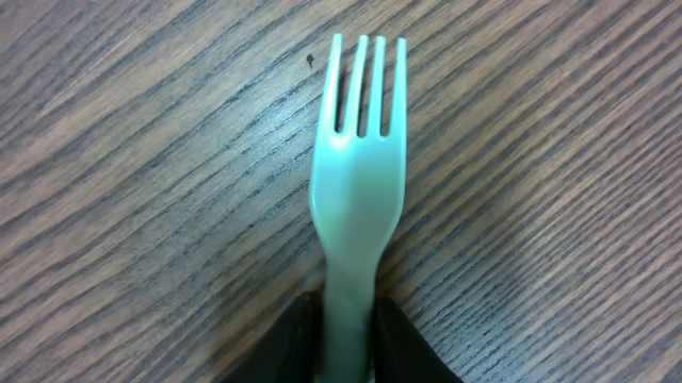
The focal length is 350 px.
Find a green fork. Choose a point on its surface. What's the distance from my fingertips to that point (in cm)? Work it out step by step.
Where the fingertips would meet: at (337, 316), depth ≈ 9.5 cm
Green fork: at (358, 163), depth ≈ 9.4 cm
Forward = object depth - fingertip depth = 9.4 - 9.5 = -0.1 cm
Right of the fingertips ≈ 0.6 cm
Down from the fingertips ≈ -4.2 cm
Straight-line distance = √(forward² + right² + down²) = √((-0.1)² + 0.6² + (-4.2)²) = 4.2 cm
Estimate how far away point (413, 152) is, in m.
0.098
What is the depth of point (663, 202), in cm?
9.8
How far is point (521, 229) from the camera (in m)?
0.098
